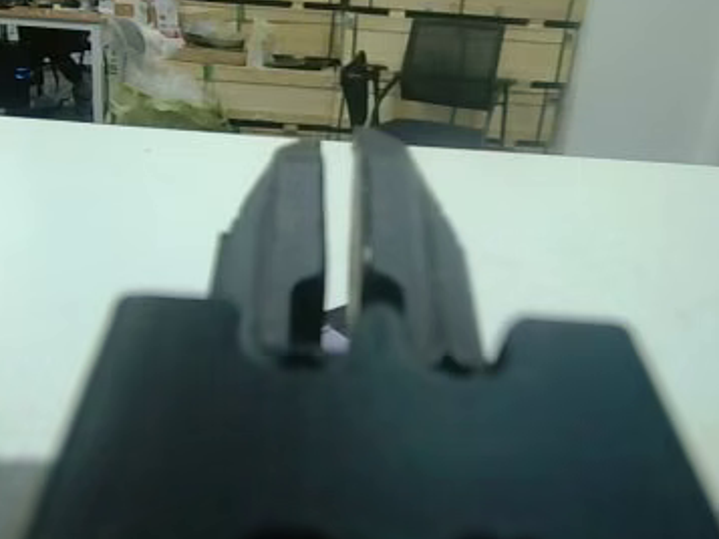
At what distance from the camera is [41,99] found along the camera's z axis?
3.309m

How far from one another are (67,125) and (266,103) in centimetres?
223.5

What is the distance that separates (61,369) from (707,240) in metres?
0.465

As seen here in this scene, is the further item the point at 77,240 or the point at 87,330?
the point at 77,240

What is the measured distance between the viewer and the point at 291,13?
2891mm

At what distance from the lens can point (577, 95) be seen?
2.599 meters

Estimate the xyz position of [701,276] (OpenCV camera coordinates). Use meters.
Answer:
(0.231, 0.004, 0.412)

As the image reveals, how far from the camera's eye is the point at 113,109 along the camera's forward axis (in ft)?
7.865

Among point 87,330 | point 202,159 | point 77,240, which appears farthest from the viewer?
point 202,159

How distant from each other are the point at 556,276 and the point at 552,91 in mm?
2745

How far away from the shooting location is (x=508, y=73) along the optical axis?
2.861 metres

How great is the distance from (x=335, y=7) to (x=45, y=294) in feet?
9.436

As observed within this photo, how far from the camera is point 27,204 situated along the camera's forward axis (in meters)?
0.439

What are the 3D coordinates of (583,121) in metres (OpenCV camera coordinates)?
(1.002, -0.664, 2.639)

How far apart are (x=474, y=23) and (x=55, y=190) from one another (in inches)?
92.78

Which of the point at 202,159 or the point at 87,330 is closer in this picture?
the point at 87,330

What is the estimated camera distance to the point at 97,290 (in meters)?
0.331

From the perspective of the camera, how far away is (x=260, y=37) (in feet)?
9.626

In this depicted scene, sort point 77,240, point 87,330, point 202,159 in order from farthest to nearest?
point 202,159, point 77,240, point 87,330

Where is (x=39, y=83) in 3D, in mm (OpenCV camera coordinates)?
(-1852, -1071, 3266)

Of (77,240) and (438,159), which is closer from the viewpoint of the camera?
(77,240)

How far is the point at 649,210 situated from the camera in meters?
0.539

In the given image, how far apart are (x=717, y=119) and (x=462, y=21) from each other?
3.798 feet
